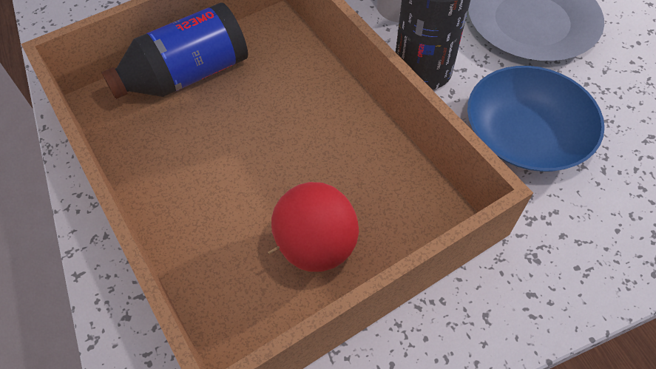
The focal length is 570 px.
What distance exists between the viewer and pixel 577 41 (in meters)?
0.64

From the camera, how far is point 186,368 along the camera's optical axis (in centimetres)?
38.9

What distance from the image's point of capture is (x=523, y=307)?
0.49 m

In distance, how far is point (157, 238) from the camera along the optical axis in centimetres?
52.2

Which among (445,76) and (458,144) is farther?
(445,76)

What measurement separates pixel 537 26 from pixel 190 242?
0.46m

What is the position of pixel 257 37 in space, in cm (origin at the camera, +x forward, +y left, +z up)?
(66.0, 8.3, 17.1)

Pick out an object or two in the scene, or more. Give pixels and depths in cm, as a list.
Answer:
- bowl [535,118]: 59.0 cm
- bottle [179,54]: 57.0 cm
- plate [539,25]: 66.3 cm

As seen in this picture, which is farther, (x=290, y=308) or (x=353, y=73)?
(x=353, y=73)

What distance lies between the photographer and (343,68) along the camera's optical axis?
63.2 centimetres

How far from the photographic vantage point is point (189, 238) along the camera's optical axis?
0.52 metres

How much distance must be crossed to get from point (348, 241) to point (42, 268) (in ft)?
2.07

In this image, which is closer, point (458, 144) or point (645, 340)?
point (458, 144)

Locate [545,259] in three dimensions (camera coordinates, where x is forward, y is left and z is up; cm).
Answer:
(51.0, -19.5, -6.8)

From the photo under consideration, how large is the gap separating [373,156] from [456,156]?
88mm

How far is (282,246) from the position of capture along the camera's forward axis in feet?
1.52

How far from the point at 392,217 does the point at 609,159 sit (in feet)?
0.76

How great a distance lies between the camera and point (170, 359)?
0.47 meters
